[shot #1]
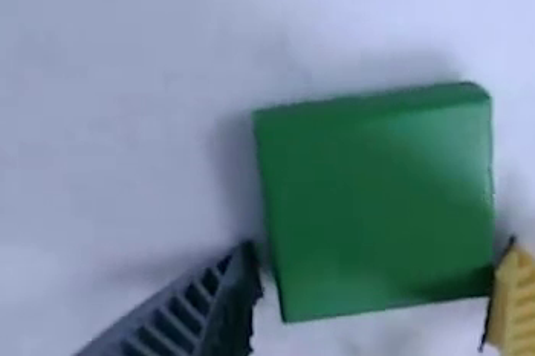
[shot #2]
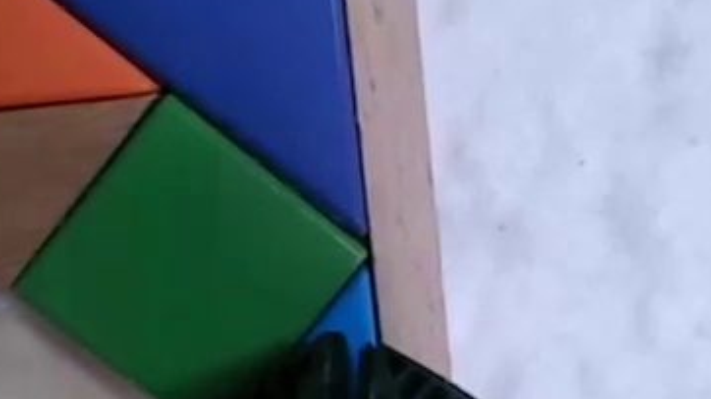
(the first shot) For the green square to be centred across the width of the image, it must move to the left.
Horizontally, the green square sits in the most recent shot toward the left.
